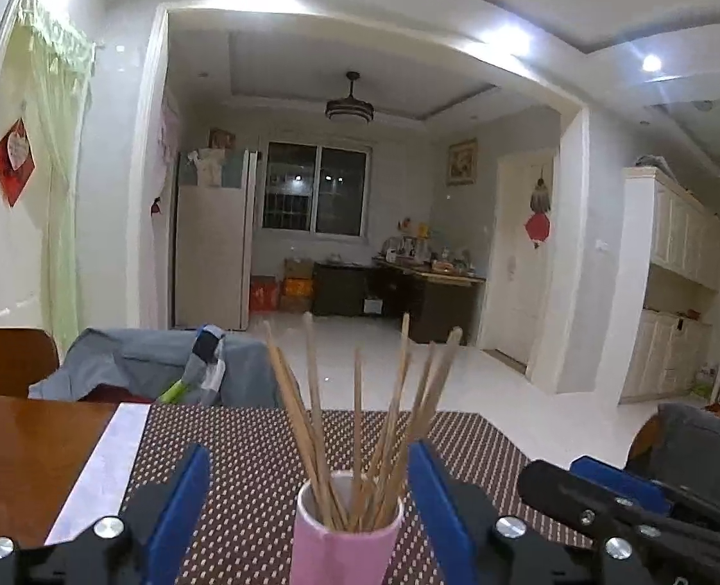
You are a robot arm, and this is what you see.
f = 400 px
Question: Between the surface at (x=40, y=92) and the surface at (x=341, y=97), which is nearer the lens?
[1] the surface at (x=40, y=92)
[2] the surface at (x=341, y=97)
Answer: 1

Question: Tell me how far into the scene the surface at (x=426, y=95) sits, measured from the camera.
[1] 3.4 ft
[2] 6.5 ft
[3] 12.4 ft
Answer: 3

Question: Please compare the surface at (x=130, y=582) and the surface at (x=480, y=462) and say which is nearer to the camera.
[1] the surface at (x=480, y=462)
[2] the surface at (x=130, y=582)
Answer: 2

